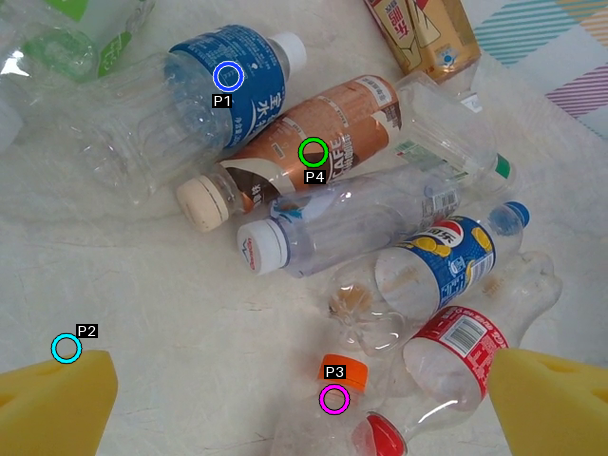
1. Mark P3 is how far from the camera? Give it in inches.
8.8
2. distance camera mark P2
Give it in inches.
7.6
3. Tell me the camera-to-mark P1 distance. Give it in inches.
7.9
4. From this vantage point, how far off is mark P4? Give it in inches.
9.2
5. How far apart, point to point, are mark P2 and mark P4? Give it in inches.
6.9
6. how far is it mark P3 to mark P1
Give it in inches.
7.7
